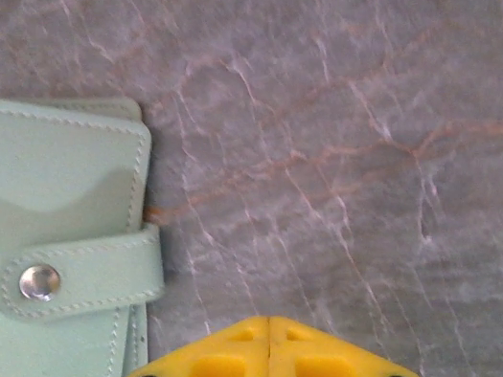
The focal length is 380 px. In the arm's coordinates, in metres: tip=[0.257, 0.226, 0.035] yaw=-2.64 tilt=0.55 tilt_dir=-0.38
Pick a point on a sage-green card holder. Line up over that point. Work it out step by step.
Sage-green card holder: at (62, 260)
Spot straight below the gripper: (297, 310)
Gap right in the image: about -0.063 m
Gap up in the image: about 0.015 m
Image right, in the arm's axes = (cos(yaw), sin(yaw)) = (cos(-2.64), sin(-2.64)) = (-0.877, -0.481)
Image up, in the arm's axes = (-sin(yaw), cos(yaw)) = (0.481, -0.877)
Move = gap right * image right + gap up * image up = -0.063 * (-0.877, -0.481) + 0.015 * (0.481, -0.877) = (0.062, 0.017) m
Goal = tip + move = (0.257, 0.226) + (0.062, 0.017) = (0.319, 0.243) m
Length of the move = sqrt(0.062^2 + 0.017^2) = 0.064 m
Lined up to begin with (within 0.02 m)? 0.064 >= 0.02, so no
